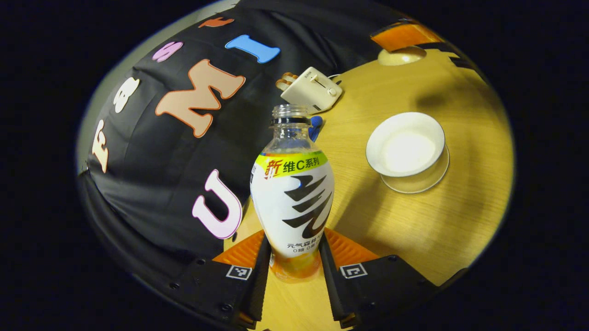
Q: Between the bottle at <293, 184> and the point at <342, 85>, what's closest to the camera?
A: Pretty sure it's the bottle at <293, 184>.
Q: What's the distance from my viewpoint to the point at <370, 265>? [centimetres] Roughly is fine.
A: Approximately 6 centimetres.
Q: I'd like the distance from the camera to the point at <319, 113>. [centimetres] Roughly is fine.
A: 54 centimetres or so.
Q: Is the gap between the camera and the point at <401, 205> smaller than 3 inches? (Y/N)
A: N
